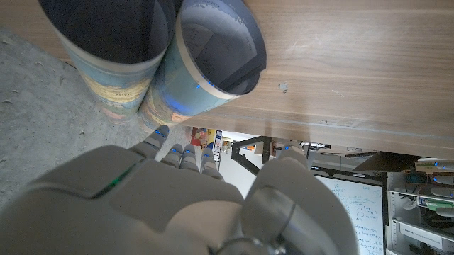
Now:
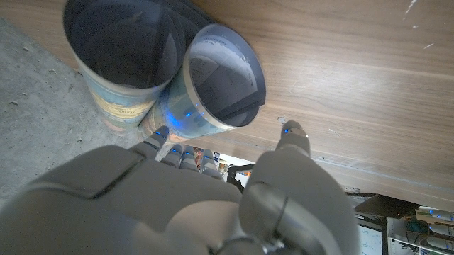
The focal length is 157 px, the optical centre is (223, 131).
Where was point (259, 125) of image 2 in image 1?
[259, 96]
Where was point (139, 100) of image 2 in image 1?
[134, 78]
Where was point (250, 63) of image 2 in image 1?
[246, 25]
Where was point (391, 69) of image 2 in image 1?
[402, 10]
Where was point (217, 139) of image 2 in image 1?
[218, 116]
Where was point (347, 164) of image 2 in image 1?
[351, 125]
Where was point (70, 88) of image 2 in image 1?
[61, 80]
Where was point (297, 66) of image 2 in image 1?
[298, 22]
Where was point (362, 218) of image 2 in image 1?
[364, 176]
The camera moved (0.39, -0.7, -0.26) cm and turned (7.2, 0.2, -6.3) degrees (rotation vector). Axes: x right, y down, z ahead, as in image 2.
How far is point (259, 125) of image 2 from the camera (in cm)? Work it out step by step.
Same point in image 1: (259, 96)
Lens distortion: small
Corrected for the turn = (259, 96) rotated by (-7.2, -0.2, 6.3) degrees = (260, 120)
Disparity in y = 120 - 125 = -5 px, too small to triangulate
Depth by eye ≈ 37.0 cm
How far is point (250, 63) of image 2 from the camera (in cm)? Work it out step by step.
Same point in image 1: (246, 25)
Lens distortion: small, but non-square pixels can throw off triangulation
Depth by eye ≈ 18.9 cm
